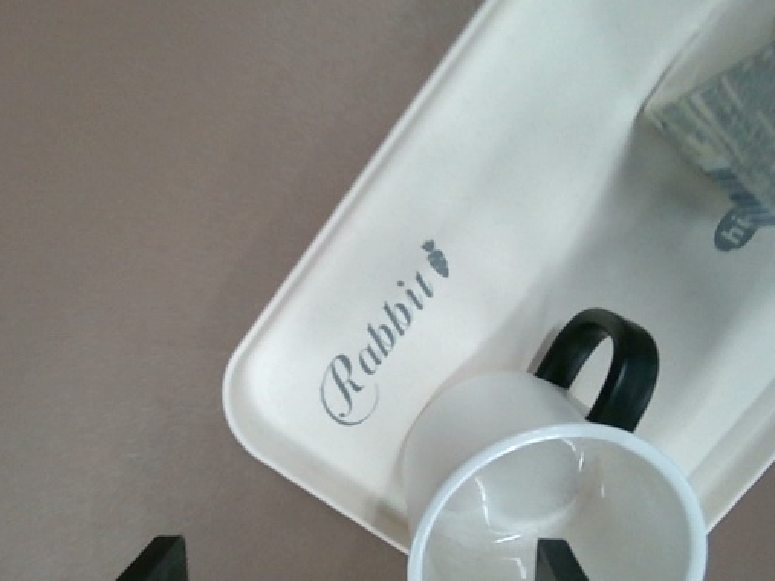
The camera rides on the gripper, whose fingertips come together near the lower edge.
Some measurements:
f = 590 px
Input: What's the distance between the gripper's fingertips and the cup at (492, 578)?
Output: about 104 millimetres
